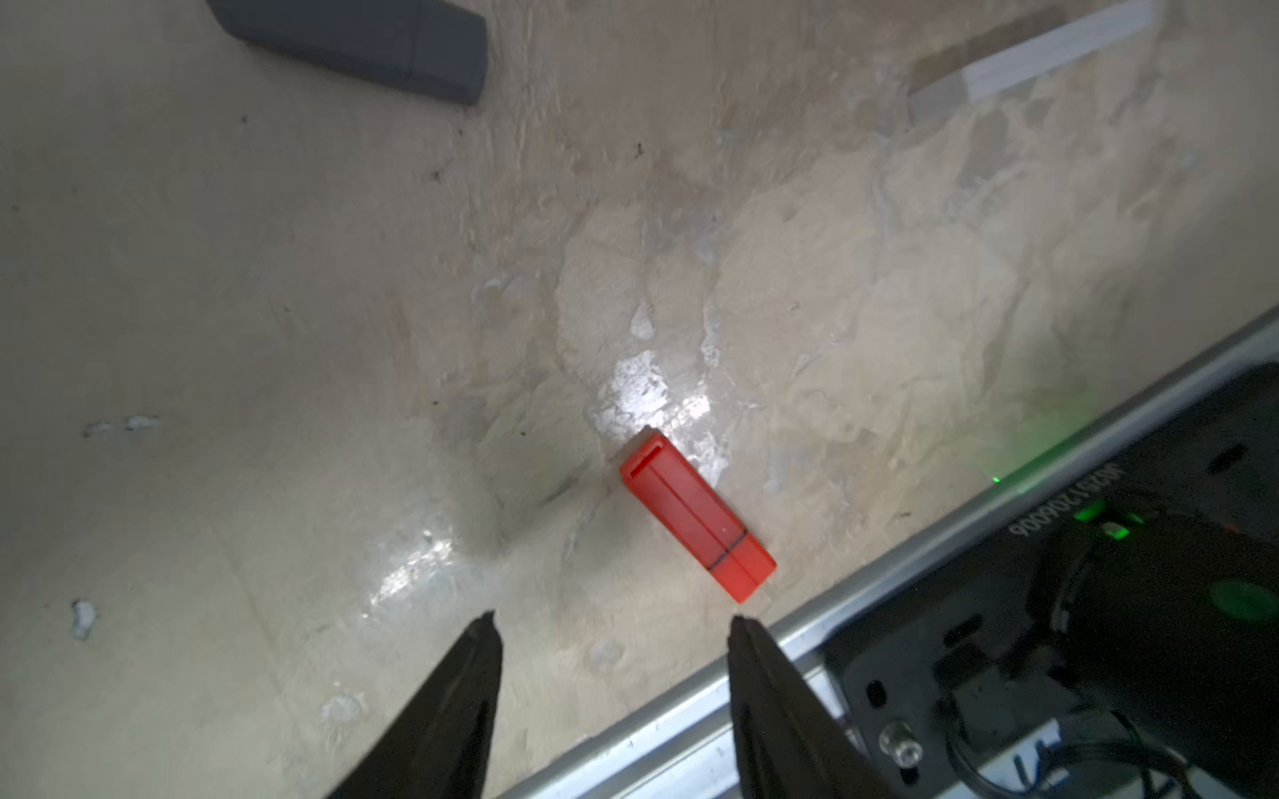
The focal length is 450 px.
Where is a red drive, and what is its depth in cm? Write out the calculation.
Position in the image: (659, 475)
Endpoints: (637, 452), (761, 583)
Size in the image = √((761 - 637)² + (583 - 452)²) = 180 px
Physical size ≈ 5.4 cm
Depth = focal length · physical size / size in the image = 450 · 5.4 / 180 = 13.5 cm
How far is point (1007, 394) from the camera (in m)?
0.15
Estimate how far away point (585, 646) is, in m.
0.14
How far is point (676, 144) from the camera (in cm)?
11.5
